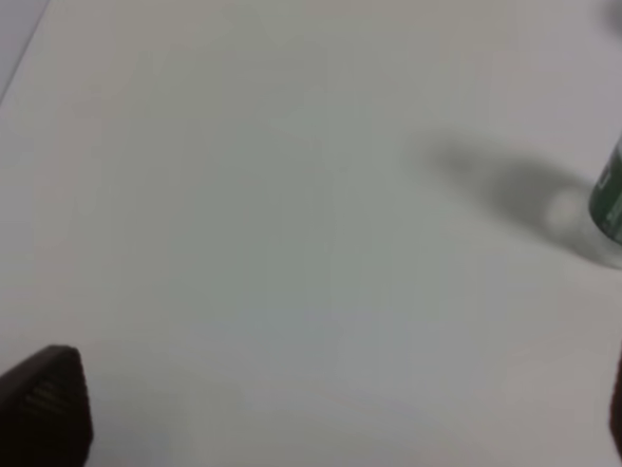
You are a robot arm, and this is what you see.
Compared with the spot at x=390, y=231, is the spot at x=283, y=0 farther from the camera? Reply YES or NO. YES
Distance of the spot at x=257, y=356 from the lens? Roughly 40.6 centimeters
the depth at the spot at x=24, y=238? Roughly 46.5 centimeters
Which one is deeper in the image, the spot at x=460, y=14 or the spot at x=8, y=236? The spot at x=460, y=14
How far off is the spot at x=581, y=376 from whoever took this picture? Roughly 39.0 centimeters
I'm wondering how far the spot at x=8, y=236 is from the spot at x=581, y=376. Roughly 39.7 centimeters
